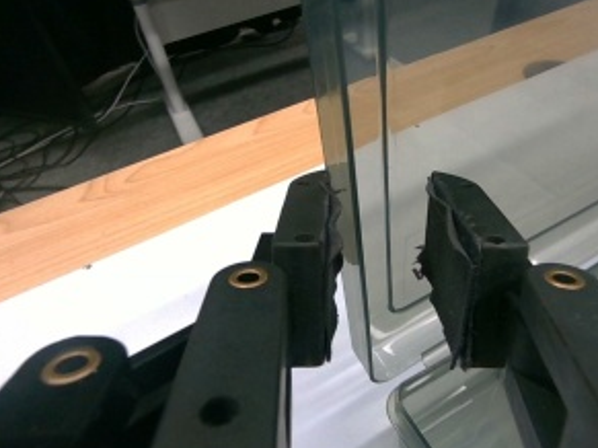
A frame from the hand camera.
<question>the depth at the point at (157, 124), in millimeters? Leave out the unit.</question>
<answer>1597</answer>
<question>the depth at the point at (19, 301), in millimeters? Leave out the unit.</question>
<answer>223</answer>
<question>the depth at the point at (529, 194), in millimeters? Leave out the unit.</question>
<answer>153</answer>
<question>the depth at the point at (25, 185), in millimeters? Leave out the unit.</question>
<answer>1439</answer>
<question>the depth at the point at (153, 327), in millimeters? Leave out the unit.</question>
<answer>201</answer>
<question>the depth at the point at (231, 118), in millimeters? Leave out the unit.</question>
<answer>1563</answer>
